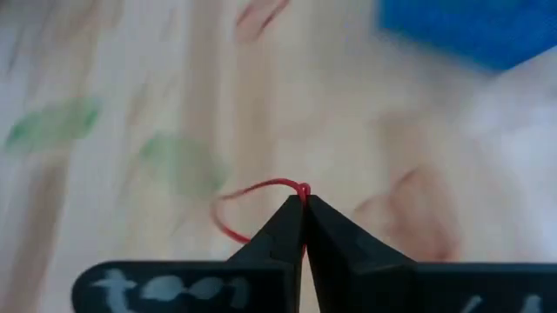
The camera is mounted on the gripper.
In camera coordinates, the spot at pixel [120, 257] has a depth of 211mm.
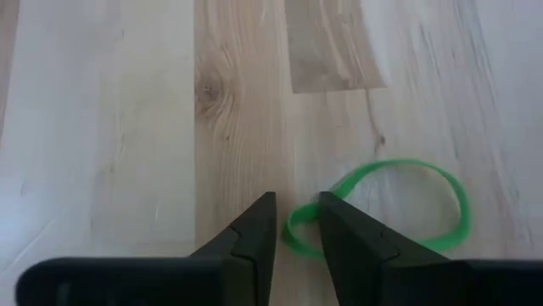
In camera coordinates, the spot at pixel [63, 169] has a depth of 99mm.
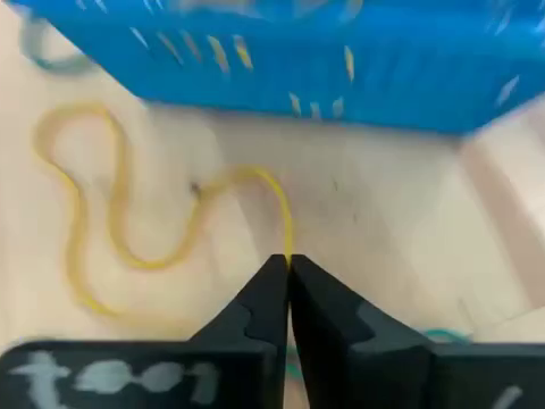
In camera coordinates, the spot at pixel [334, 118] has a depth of 138mm.
